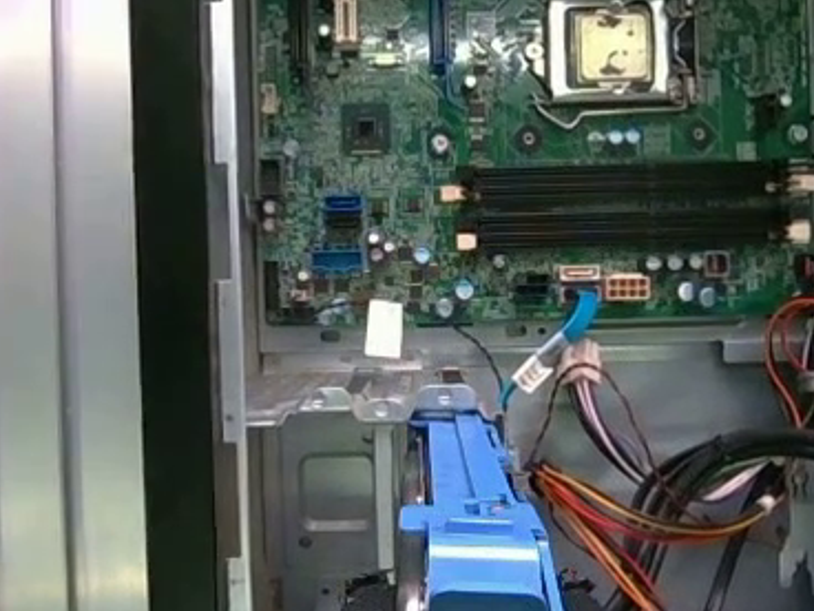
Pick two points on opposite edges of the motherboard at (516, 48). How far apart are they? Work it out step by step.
Physical size: about 24.9 cm
Edges: (257, 53), (810, 44)
Size in the image = sqrt((810 - 257)^2 + (53 - 44)^2) = 553 px
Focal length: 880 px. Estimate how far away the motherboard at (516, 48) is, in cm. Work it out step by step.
Depth = focal length * physical size / size in the image = 880 * 24.9 / 553 = 39.6 cm
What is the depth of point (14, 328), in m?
0.416
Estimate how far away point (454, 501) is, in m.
0.153
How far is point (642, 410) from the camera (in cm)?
40.1
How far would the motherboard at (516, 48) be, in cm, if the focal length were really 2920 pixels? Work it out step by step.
Depth = focal length * physical size / size in the image = 2920 * 24.9 / 553 = 131.5 cm
